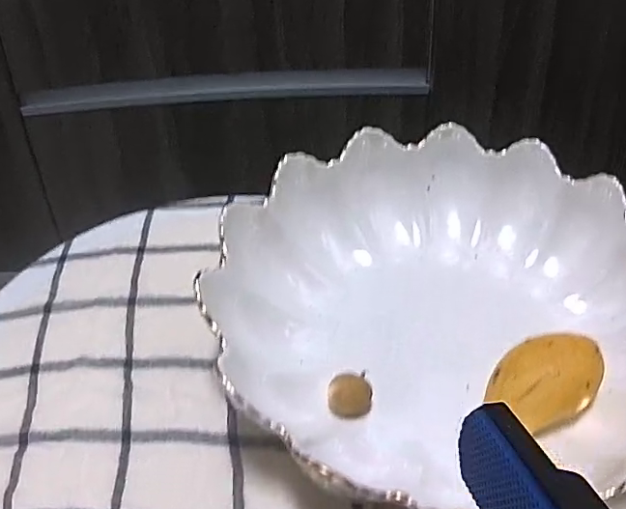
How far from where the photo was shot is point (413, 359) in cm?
34.6

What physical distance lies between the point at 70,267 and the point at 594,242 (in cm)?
37.3

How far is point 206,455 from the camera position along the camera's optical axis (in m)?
0.302

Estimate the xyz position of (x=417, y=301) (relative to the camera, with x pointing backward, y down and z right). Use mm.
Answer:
(-381, 31, 68)

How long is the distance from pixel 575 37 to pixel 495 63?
0.428ft

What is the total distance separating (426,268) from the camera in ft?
1.328

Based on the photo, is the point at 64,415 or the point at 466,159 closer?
the point at 64,415

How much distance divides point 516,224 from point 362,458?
0.205 metres

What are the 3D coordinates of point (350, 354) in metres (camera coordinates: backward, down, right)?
(-0.349, 0.059, 0.023)

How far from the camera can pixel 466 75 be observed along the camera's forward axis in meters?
0.788

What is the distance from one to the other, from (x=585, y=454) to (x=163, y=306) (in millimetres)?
278

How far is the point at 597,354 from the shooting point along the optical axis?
0.300 meters

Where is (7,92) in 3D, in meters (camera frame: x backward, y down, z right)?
(-0.755, -0.237, -0.437)

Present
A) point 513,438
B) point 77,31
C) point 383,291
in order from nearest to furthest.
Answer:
point 513,438
point 383,291
point 77,31

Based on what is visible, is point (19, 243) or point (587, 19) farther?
point (19, 243)

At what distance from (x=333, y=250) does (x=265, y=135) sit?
0.471 metres

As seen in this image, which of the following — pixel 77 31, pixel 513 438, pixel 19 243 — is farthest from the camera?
pixel 19 243

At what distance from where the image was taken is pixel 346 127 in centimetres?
82.9

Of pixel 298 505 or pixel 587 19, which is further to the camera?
pixel 587 19

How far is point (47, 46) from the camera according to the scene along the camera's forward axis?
71.9 centimetres

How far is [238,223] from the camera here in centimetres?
35.2

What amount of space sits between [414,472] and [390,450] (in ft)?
0.062

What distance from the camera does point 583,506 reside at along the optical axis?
3.09 inches
